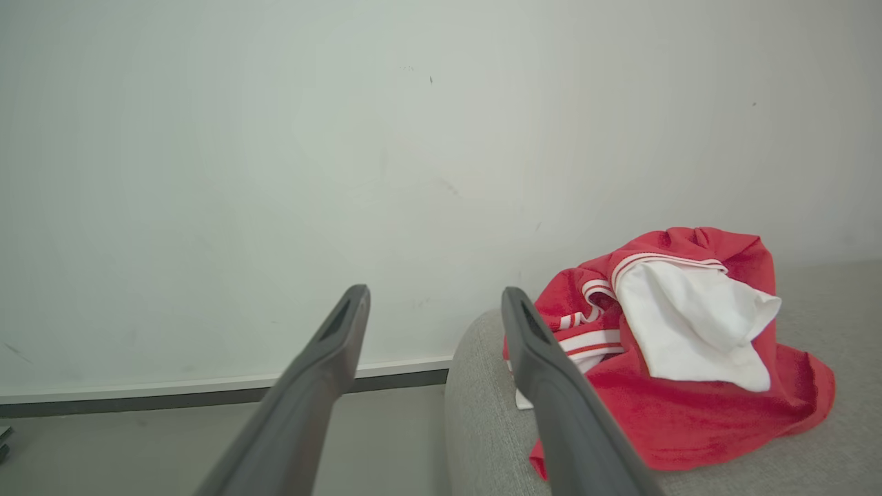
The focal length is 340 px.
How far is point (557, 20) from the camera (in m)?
0.467
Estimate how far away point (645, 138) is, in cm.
54.6
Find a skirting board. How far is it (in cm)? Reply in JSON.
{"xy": [427, 364], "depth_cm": 70.9}
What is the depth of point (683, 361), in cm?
21.2
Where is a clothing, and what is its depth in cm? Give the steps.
Position in the image: (687, 277)
Edges: (632, 241), (744, 453)
Size in the image = sqrt((744 - 632)^2 + (453 - 241)^2) = 240 px
Actual size ≈ 16.8 cm
Distance from the camera = focal length * actual size / size in the image = 340 * 16.8 / 240 = 23.8 cm
